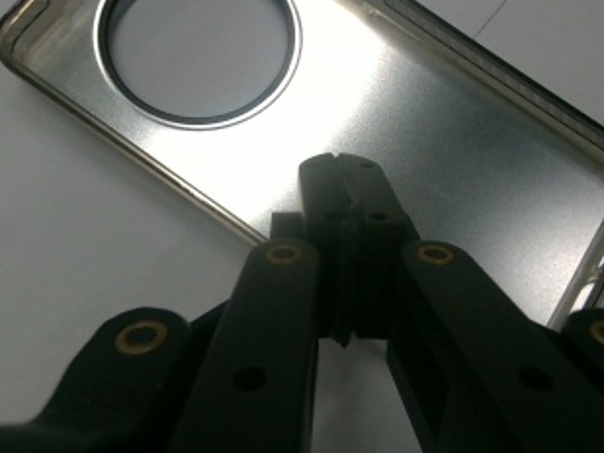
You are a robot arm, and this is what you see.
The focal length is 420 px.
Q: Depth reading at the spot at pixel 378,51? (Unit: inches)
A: 4.8 inches
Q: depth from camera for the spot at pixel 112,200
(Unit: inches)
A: 4.3 inches
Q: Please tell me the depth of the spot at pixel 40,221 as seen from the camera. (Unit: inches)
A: 4.2 inches
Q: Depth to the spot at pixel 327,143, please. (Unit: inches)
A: 4.6 inches
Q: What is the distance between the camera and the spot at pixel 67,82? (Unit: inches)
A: 4.5 inches
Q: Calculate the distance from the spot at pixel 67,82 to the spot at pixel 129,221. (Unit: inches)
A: 1.7 inches
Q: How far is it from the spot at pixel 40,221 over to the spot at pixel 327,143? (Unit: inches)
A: 3.0 inches
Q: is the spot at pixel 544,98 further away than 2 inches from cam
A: Yep
